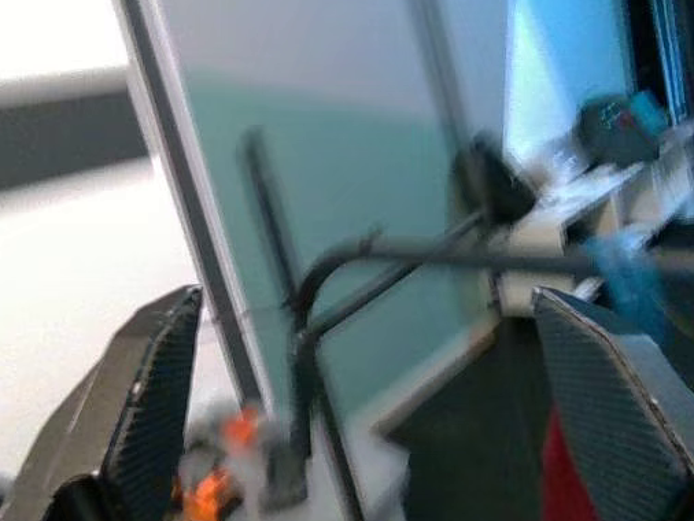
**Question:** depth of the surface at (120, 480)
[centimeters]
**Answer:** It's 7cm away.

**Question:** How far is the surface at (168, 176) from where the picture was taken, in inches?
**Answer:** 47in, roughly.

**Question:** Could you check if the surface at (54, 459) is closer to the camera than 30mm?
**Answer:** no

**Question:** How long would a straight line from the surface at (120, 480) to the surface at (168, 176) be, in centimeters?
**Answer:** The distance is about 120cm.

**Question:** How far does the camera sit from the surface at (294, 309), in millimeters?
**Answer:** Its depth is about 553mm.

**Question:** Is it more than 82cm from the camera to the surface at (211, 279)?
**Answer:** yes

